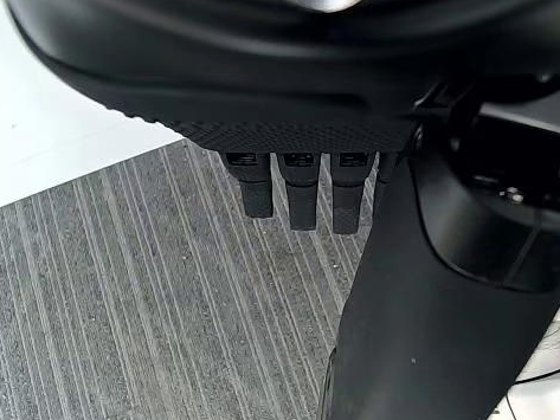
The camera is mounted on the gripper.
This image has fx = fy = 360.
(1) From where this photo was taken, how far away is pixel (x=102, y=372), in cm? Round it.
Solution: 57 centimetres
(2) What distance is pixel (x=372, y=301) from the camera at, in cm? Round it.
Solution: 7 centimetres
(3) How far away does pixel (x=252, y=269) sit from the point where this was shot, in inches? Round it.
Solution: 23 inches
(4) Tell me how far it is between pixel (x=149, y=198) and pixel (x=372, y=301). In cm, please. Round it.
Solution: 61 centimetres
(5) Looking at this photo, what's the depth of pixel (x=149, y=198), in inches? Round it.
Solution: 25 inches
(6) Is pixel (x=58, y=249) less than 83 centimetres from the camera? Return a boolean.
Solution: True
